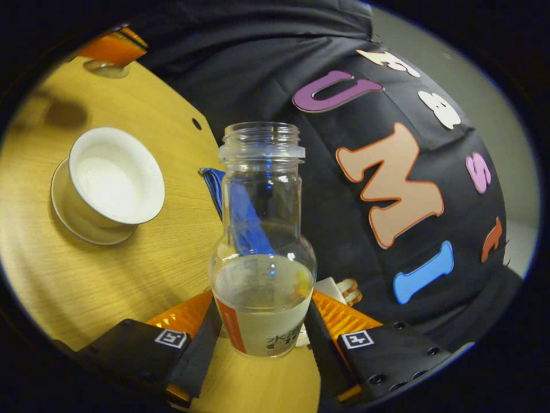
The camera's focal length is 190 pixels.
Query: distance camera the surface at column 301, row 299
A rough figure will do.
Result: 0.08 metres.
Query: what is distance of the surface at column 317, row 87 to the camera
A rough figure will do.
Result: 0.56 metres.
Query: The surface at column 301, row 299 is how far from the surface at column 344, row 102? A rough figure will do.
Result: 0.67 metres.
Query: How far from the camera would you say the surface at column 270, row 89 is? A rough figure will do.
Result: 0.61 metres.
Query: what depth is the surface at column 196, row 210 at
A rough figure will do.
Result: 0.34 metres.
